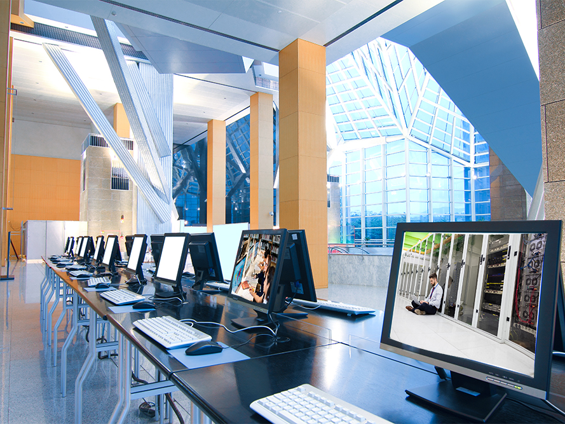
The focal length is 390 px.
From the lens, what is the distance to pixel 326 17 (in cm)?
686

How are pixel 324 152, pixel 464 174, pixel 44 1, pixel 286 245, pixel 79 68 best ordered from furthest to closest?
pixel 464 174 > pixel 79 68 > pixel 324 152 > pixel 44 1 > pixel 286 245

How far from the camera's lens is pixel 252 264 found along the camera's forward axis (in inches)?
79.9

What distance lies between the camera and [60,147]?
2220 centimetres

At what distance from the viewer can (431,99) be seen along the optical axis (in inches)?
707

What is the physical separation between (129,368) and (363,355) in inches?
49.2

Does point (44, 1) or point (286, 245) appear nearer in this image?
point (286, 245)

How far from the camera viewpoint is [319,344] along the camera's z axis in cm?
162

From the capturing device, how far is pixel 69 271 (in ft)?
16.4

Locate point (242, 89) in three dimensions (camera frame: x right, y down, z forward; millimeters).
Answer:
(-1480, -4507, 14542)

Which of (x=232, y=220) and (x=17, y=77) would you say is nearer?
(x=17, y=77)

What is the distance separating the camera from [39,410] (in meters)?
2.64

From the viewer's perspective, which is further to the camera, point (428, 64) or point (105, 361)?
point (428, 64)

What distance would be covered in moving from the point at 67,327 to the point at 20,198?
68.3 ft

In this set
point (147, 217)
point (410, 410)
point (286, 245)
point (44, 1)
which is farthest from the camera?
point (147, 217)

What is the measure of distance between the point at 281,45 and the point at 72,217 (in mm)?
20035

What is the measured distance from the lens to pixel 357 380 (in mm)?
1191

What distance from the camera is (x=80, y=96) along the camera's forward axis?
494 inches

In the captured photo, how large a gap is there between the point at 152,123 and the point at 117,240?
30.0 feet

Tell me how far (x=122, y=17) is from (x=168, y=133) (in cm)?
765

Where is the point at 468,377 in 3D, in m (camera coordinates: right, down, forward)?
(0.48, 0.43, 1.03)

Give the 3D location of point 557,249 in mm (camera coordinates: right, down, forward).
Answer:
(576, 78, 829)

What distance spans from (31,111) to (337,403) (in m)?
22.6
